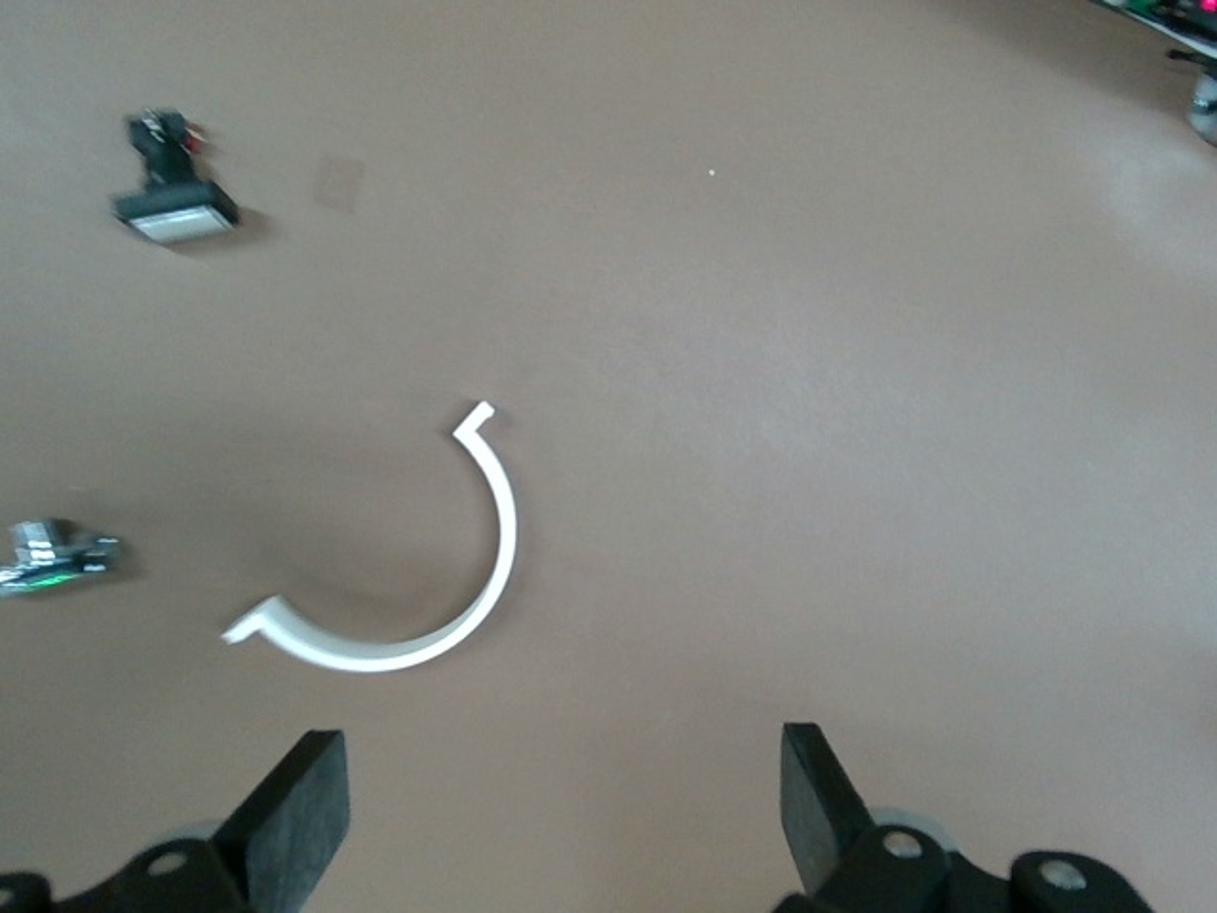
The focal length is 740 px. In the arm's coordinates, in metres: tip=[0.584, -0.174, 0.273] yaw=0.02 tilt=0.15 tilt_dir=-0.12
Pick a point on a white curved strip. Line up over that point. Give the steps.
White curved strip: pixel (506, 539)
Spot straight below the gripper: (528, 519)
Gap right in the picture ≈ -0.013 m
Gap up in the picture ≈ -0.008 m
Picture right, in the arm's axes = (cos(yaw), sin(yaw)) = (cos(0.02), sin(0.02)) = (1.000, 0.020)
Picture up, in the arm's axes = (-sin(yaw), cos(yaw)) = (-0.020, 1.000)
Move = gap right * picture right + gap up * picture up = -0.013 * (1.000, 0.020) + (-0.008) * (-0.020, 1.000) = (-0.013, -0.008) m
New position = tip + move = (0.584, -0.174) + (-0.013, -0.008) = (0.571, -0.182) m
Distance to move = sqrt((-0.013)^2 + (-0.008)^2) = 0.015 m
Lined up to begin with (within 0.02 m)? 0.015 < 0.02, so yes
